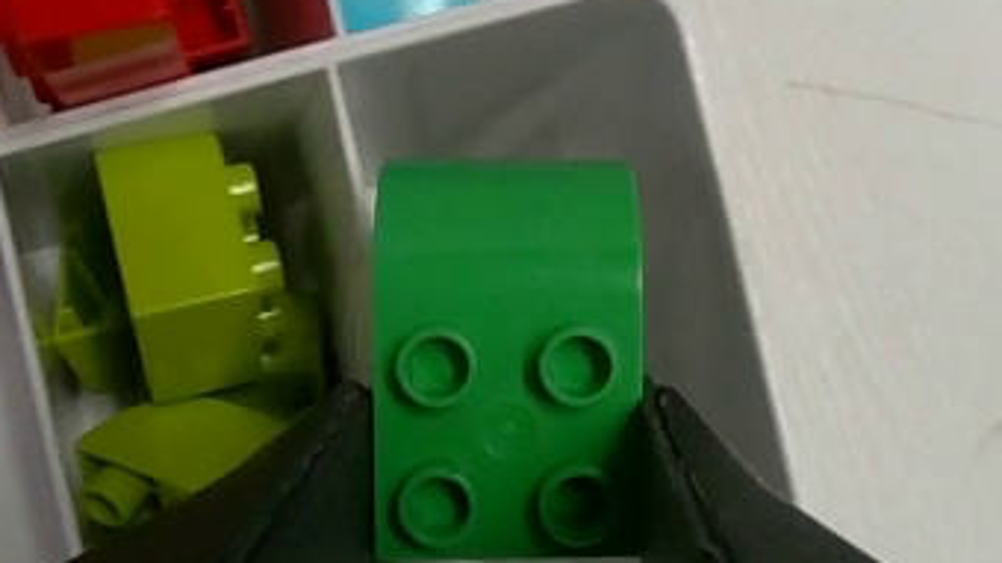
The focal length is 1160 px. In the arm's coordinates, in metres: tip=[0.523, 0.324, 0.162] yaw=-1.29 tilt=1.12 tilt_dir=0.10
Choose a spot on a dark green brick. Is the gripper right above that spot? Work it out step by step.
Dark green brick: at (511, 364)
Spot straight below the gripper: (506, 410)
Gap right in the picture: about -0.004 m
Gap up in the picture: about 0.004 m
Picture right, in the arm's axes = (cos(yaw), sin(yaw)) = (cos(-1.29), sin(-1.29)) = (0.277, -0.961)
Picture up, in the arm's axes = (-sin(yaw), cos(yaw)) = (0.961, 0.277)
Move = gap right * picture right + gap up * picture up = -0.004 * (0.277, -0.961) + 0.004 * (0.961, 0.277) = (0.003, 0.005) m
Target = tip + move = (0.523, 0.324) + (0.003, 0.005) = (0.526, 0.329) m
Distance to move = sqrt(0.003^2 + 0.005^2) = 0.006 m
Lined up (within 0.02 m)? 0.006 < 0.02, so yes
